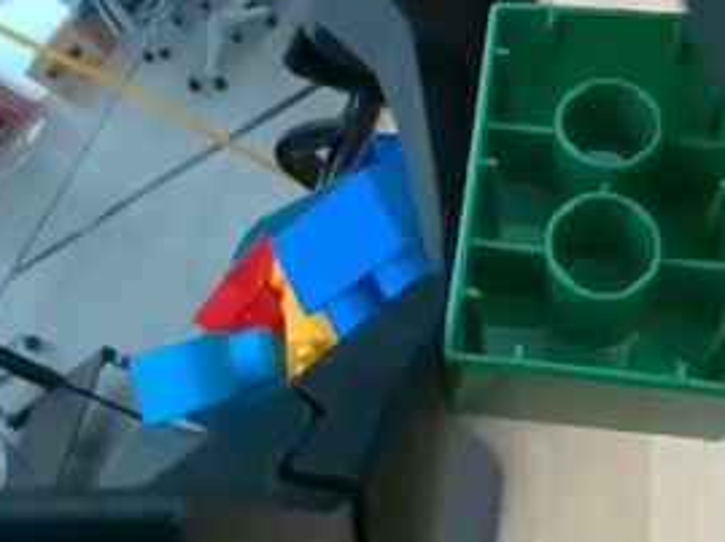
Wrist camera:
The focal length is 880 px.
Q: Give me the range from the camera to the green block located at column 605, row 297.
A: 8.7 centimeters.
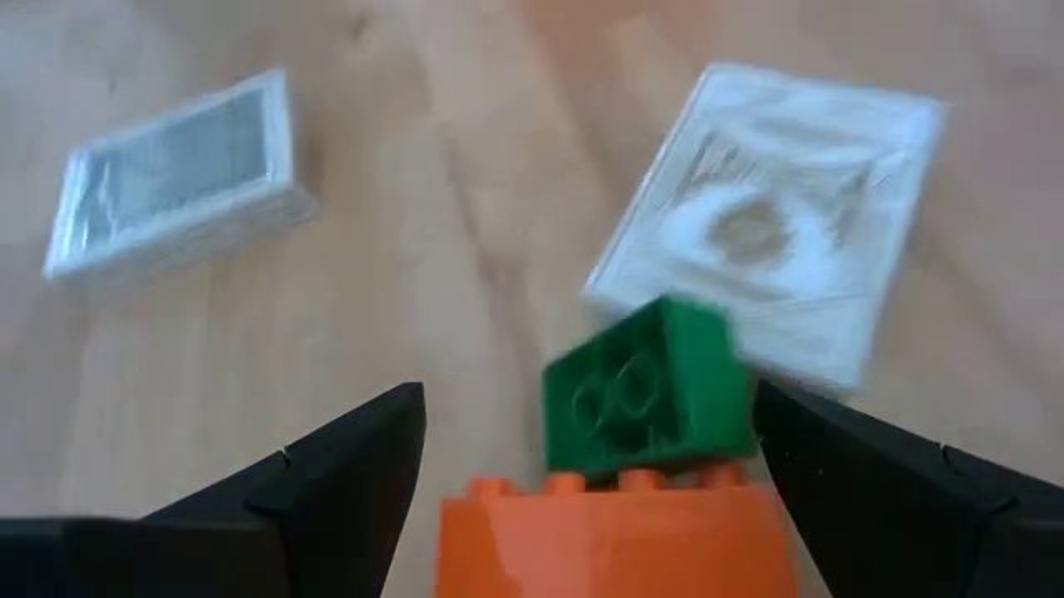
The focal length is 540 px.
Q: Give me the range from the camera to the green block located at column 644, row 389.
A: 11.3 centimeters.
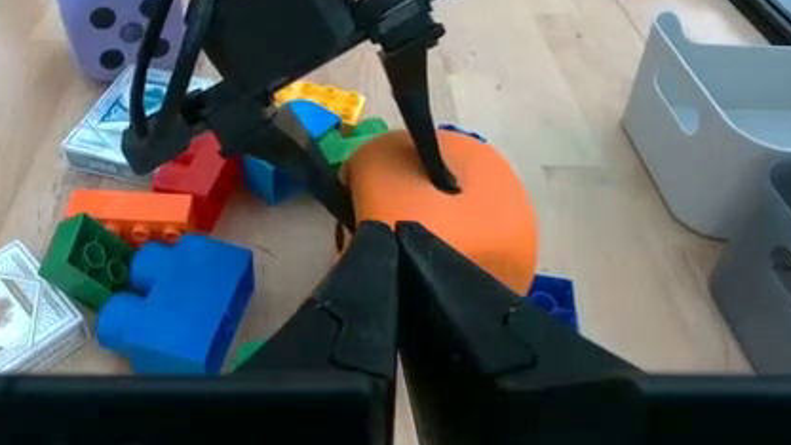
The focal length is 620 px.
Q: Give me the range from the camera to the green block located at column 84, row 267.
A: 29.3 centimeters.
